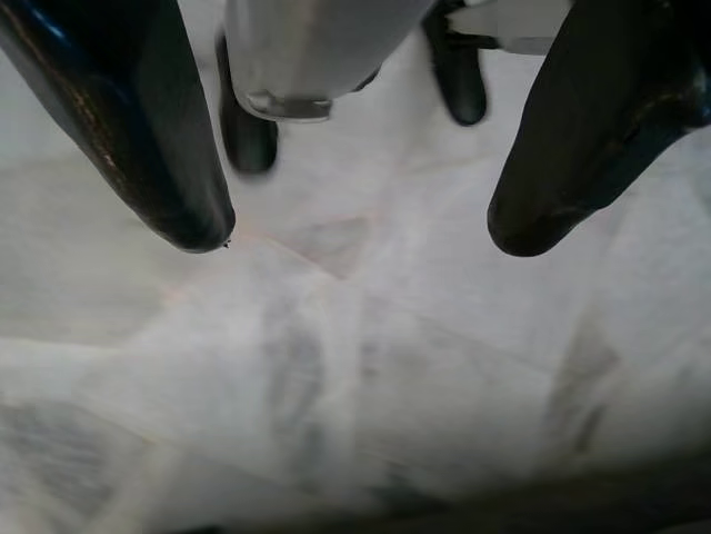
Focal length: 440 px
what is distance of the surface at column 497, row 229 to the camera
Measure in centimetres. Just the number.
10.2
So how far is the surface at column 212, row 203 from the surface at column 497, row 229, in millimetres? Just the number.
63
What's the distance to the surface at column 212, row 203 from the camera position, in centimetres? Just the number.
8.6
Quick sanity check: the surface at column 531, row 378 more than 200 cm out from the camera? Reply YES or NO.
NO
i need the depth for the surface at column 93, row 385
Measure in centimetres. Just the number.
58.6
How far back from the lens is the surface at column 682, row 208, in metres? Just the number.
0.831
